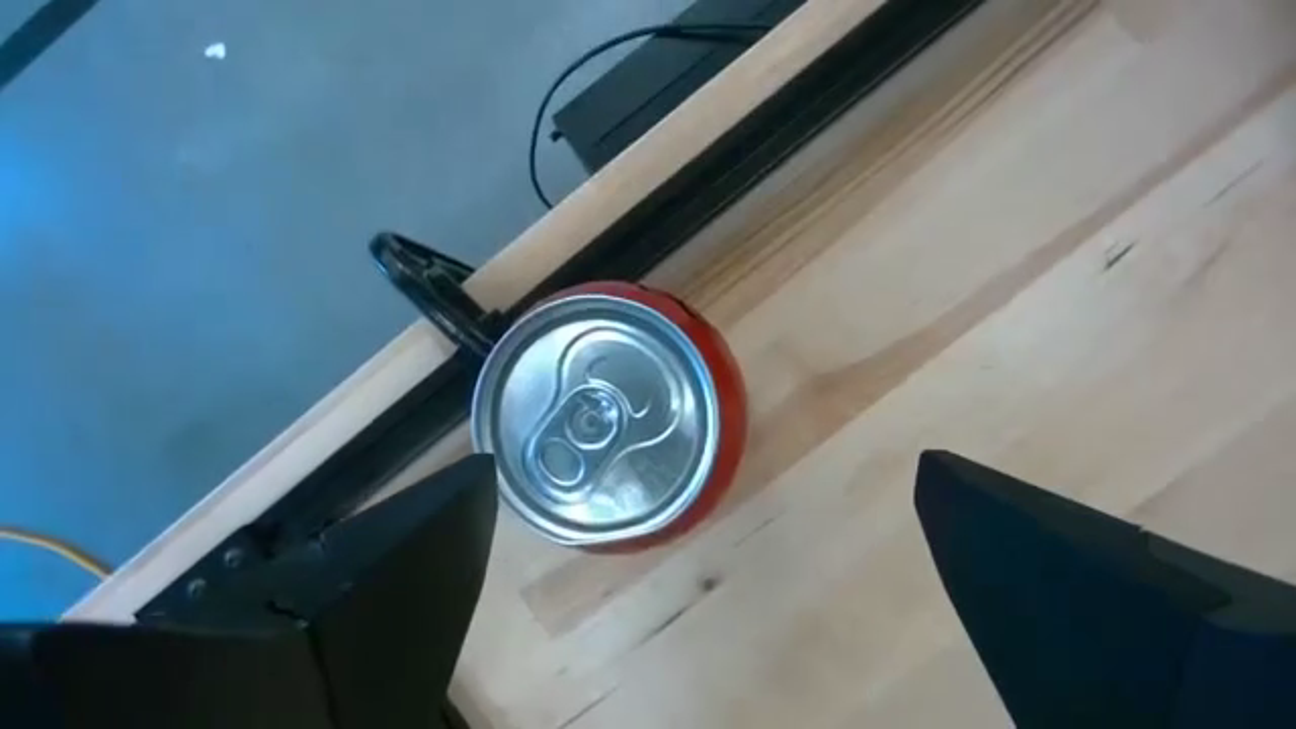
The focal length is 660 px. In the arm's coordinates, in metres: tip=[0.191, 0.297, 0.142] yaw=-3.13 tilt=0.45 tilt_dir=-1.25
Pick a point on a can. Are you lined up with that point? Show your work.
Can: at (610, 395)
Going straight down, the gripper lands at: (721, 472)
Error right in the image ~ -0.024 m
Error up in the image ~ 0.016 m
Image right, in the arm's axes = (cos(yaw), sin(yaw)) = (cos(-3.13), sin(-3.13)) = (-1.000, -0.012)
Image up, in the arm's axes = (-sin(yaw), cos(yaw)) = (0.012, -1.000)
Move = error right * image right + error up * image up = -0.024 * (-1.000, -0.012) + 0.016 * (0.012, -1.000) = (0.024, -0.016) m
Goal = tip + move = (0.191, 0.297) + (0.024, -0.016) = (0.215, 0.281) m
Length of the move = sqrt(0.024**2 + (-0.016)**2) = 0.029 m
Lined up (within 0.02 m)? 0.029 >= 0.02, so no
